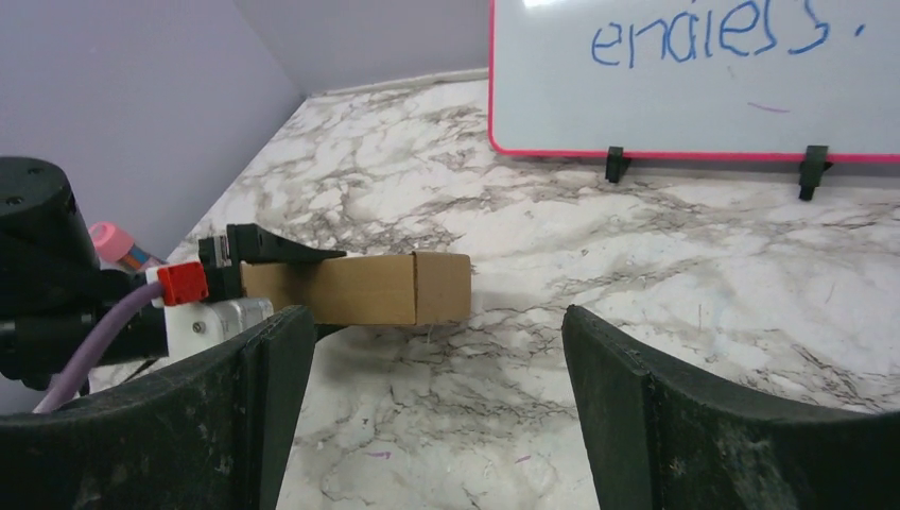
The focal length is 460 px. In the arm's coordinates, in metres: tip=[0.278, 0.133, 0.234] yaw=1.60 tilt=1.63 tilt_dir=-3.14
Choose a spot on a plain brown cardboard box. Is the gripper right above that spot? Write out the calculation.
Plain brown cardboard box: at (385, 289)
Spot straight below the gripper: (575, 503)
Gap right in the image ≈ -0.089 m
Gap up in the image ≈ 0.120 m
Image right, in the arm's axes = (cos(yaw), sin(yaw)) = (cos(1.60), sin(1.60)) = (-0.029, 1.000)
Image up, in the arm's axes = (-sin(yaw), cos(yaw)) = (-1.000, -0.029)
Move = gap right * image right + gap up * image up = -0.089 * (-0.029, 1.000) + 0.120 * (-1.000, -0.029) = (-0.117, -0.092) m
Goal = tip + move = (0.278, 0.133) + (-0.117, -0.092) = (0.161, 0.041) m
Length of the move = sqrt((-0.117)^2 + (-0.092)^2) = 0.149 m
Lined up (within 0.02 m)? 0.149 >= 0.02, so no
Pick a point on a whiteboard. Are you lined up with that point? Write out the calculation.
Whiteboard: at (663, 79)
Spot straight below the gripper: (575, 503)
Gap right in the image ≈ 0.153 m
Gap up in the image ≈ 0.302 m
Image right, in the arm's axes = (cos(yaw), sin(yaw)) = (cos(1.60), sin(1.60)) = (-0.029, 1.000)
Image up, in the arm's axes = (-sin(yaw), cos(yaw)) = (-1.000, -0.029)
Move = gap right * image right + gap up * image up = 0.153 * (-0.029, 1.000) + 0.302 * (-1.000, -0.029) = (-0.306, 0.144) m
Goal = tip + move = (0.278, 0.133) + (-0.306, 0.144) = (-0.028, 0.277) m
Length of the move = sqrt((-0.306)^2 + 0.144^2) = 0.338 m
Lined up (within 0.02 m)? 0.338 >= 0.02, so no
